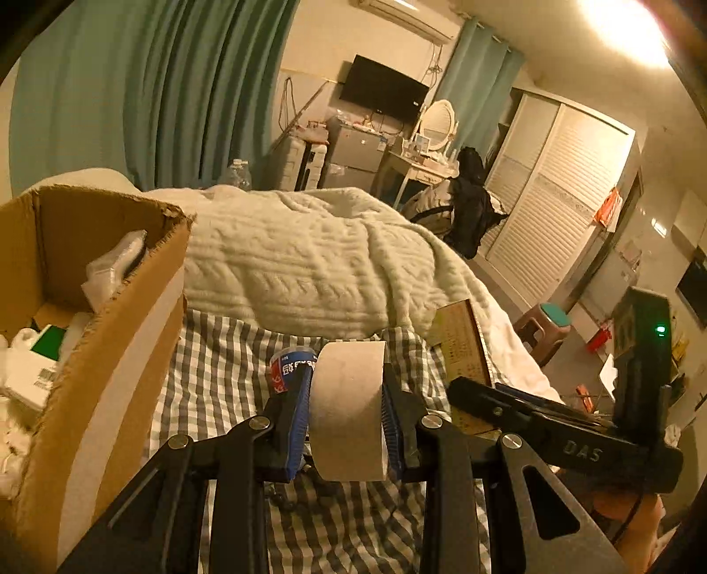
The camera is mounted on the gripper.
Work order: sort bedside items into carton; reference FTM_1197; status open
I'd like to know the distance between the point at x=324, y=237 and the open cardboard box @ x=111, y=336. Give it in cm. It comes to 31.7 cm.
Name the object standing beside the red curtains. The curtains are teal, not red.
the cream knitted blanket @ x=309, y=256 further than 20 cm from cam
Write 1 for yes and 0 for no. 1
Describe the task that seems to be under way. Picking up a white roll with a gripper
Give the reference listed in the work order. FTM_1197
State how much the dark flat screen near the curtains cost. The photo can't show what the screen cost.
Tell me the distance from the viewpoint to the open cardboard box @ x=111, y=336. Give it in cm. Around 9.2 cm.
